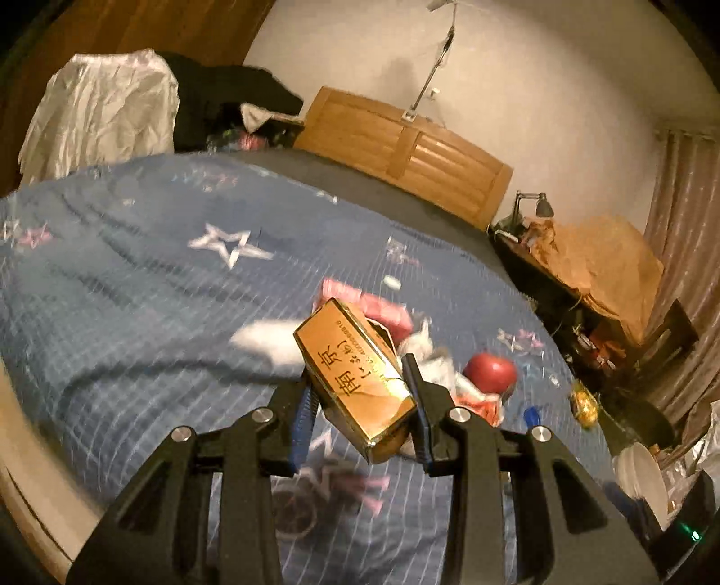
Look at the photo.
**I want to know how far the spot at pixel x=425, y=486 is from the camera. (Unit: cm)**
Close to 19.9cm.

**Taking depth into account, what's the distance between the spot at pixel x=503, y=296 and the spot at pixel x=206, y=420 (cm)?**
Estimated: 80.3cm.

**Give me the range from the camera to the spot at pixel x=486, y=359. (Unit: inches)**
Its depth is about 13.0in.

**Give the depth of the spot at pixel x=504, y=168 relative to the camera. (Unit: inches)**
The camera is 61.8in from the spot at pixel x=504, y=168.

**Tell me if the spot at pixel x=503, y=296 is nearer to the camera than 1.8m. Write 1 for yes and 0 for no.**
1

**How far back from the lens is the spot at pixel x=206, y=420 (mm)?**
It's 173mm away.

